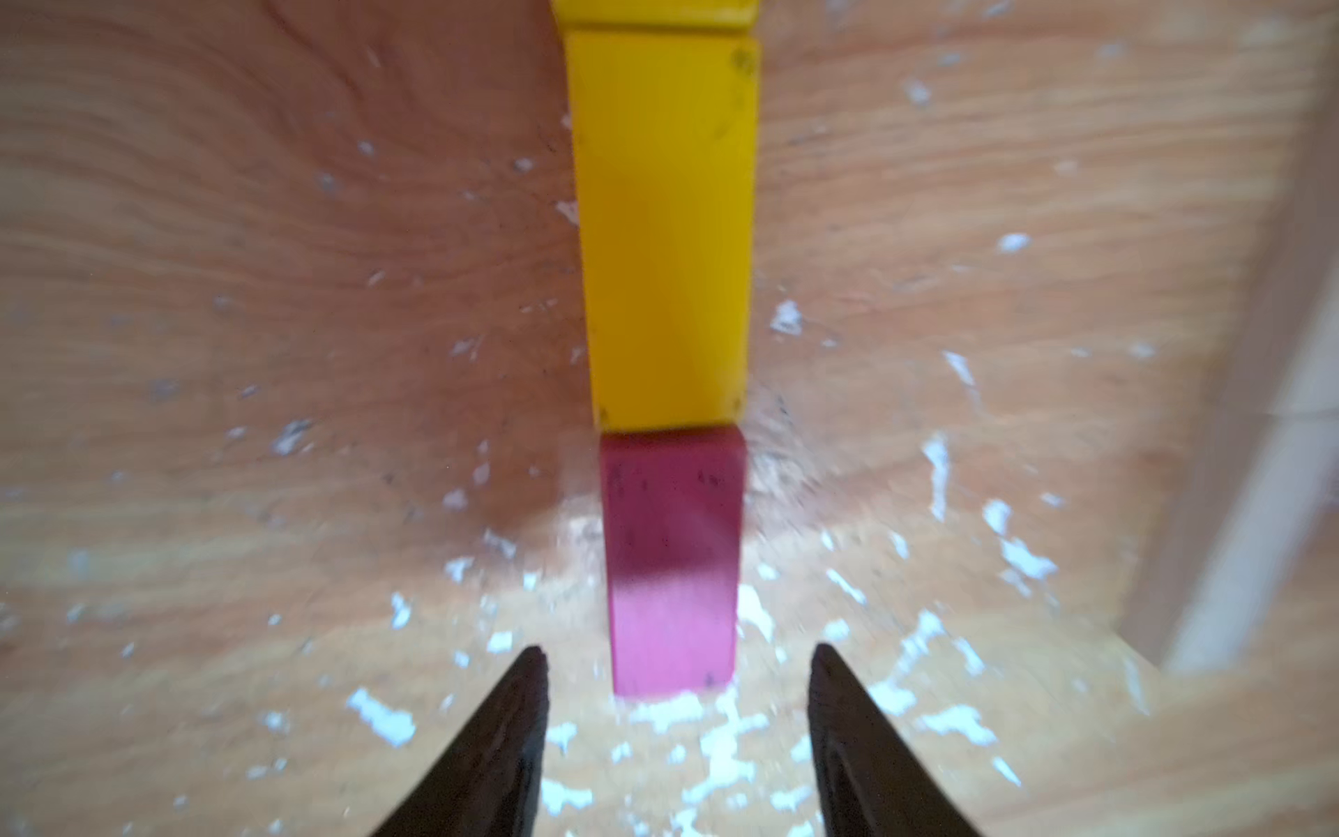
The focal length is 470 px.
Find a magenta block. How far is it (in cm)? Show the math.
Location: (669, 558)
Edges: (606, 566), (740, 559)
Size in the image = √((740 − 606)² + (566 − 559)²) = 134 px
Real size ≈ 2.8 cm
Distance from the camera = focal length × real size ÷ size in the image = 470 × 2.8 ÷ 134 = 9.8 cm
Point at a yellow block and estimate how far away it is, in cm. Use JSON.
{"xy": [667, 231], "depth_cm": 8.0}
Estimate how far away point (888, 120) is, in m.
0.090
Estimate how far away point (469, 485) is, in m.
0.103
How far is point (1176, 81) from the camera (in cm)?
9.5
